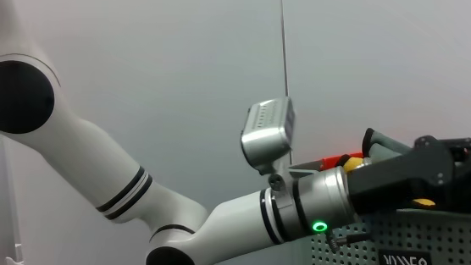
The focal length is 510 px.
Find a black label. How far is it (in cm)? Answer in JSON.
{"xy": [412, 262], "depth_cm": 52.5}
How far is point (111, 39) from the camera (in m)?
0.718
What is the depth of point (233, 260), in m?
0.774
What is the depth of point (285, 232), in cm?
47.9
